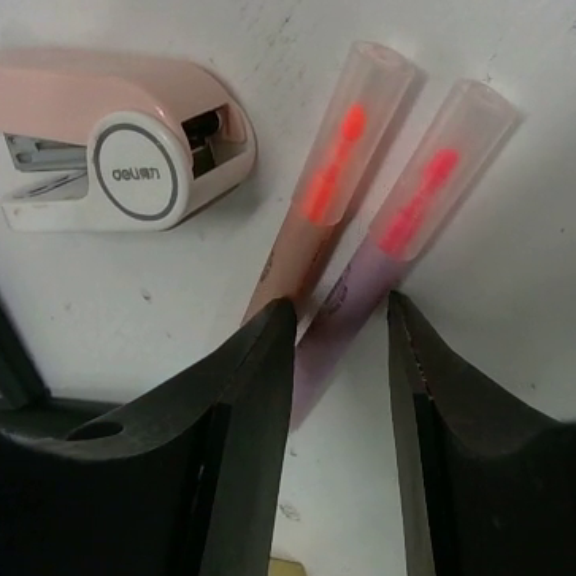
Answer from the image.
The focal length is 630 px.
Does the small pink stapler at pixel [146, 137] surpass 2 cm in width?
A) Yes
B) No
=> A
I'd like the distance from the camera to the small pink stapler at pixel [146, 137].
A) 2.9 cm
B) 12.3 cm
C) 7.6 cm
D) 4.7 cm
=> B
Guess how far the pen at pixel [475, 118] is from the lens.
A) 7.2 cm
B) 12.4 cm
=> B
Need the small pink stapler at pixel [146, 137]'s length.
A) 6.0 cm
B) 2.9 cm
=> A
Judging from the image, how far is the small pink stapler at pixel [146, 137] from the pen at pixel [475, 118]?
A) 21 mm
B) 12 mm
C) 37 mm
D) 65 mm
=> D
